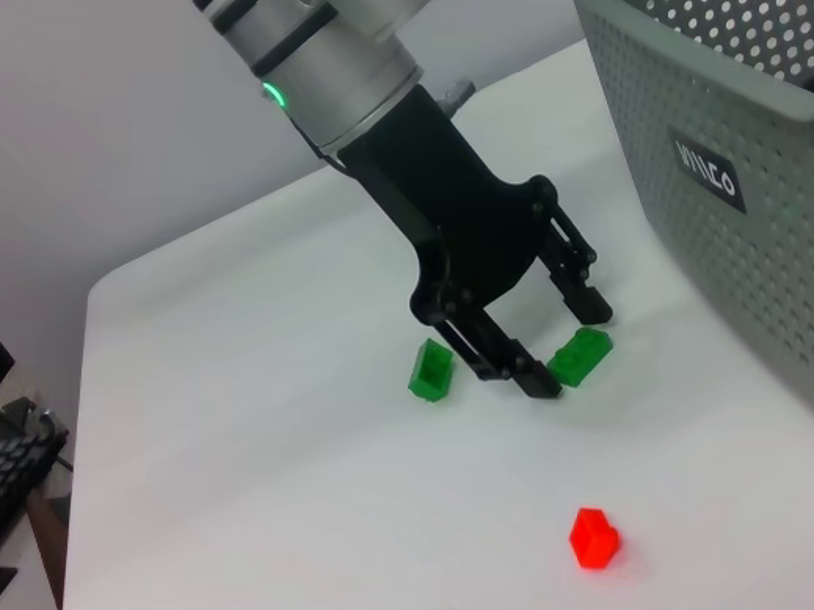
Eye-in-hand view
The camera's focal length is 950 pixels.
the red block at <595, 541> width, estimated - 0.019 m.
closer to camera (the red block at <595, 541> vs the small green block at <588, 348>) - The red block.
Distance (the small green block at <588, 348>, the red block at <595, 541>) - 0.117 m.
